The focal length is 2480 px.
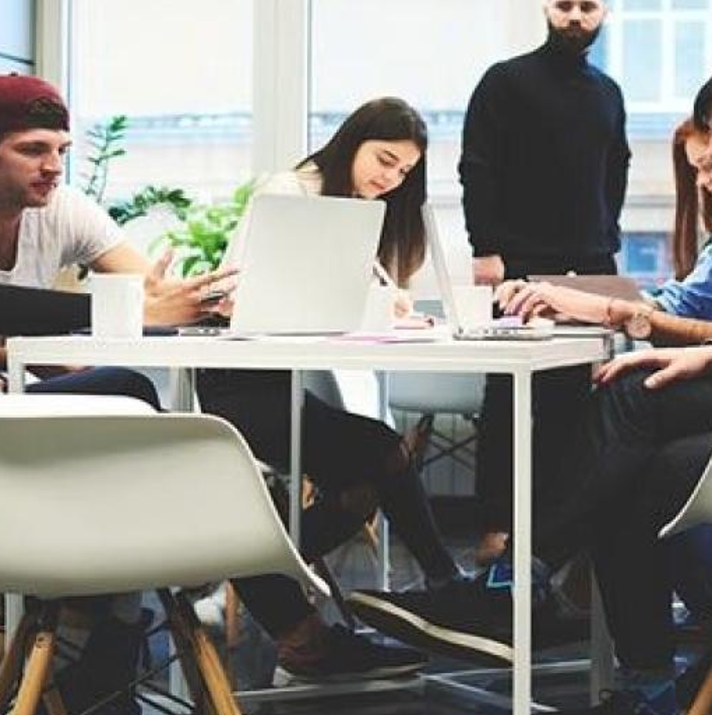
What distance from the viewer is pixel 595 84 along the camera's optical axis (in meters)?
7.09

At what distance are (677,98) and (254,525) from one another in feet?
20.4

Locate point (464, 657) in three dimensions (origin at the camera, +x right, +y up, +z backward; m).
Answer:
(0.18, -0.49, -4.08)

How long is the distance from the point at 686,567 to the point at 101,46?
5.41 m

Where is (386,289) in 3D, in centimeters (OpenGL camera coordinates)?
(5, 12, -439)

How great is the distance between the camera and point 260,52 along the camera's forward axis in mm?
9302

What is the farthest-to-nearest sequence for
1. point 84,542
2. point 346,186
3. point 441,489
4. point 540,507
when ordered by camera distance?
point 441,489 > point 346,186 > point 540,507 > point 84,542

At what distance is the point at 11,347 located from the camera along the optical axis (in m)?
3.59

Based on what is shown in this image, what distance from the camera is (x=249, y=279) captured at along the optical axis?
3717 millimetres

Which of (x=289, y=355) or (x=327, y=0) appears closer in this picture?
(x=289, y=355)

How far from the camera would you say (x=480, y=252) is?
710 cm

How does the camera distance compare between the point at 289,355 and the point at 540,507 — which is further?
the point at 540,507

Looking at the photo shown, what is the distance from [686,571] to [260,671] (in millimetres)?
951

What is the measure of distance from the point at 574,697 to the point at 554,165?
244 cm

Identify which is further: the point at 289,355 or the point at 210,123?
the point at 210,123

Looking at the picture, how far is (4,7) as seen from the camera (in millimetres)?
9034

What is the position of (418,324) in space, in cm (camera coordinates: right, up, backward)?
(12, 6, -470)

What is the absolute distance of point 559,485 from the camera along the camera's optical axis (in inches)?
162

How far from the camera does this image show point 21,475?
9.34ft

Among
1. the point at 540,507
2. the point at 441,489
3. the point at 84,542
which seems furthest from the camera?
the point at 441,489

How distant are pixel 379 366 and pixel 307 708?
59.2 inches

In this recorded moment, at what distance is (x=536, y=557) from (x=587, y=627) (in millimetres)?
402

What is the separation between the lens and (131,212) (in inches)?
349
